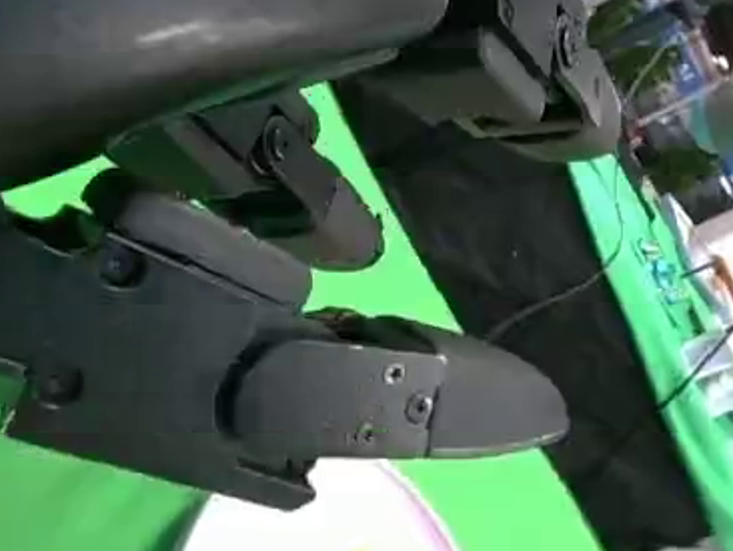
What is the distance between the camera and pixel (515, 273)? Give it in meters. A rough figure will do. 0.92 meters or so.
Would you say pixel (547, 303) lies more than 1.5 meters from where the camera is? no
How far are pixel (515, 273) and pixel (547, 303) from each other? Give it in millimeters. I get 52 millimeters.
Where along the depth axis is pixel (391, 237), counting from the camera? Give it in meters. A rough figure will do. 0.52 meters from the camera.
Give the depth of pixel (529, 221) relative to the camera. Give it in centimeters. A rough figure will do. It's 90 centimeters away.
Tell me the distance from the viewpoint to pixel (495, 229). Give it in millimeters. Approximately 915 millimeters.
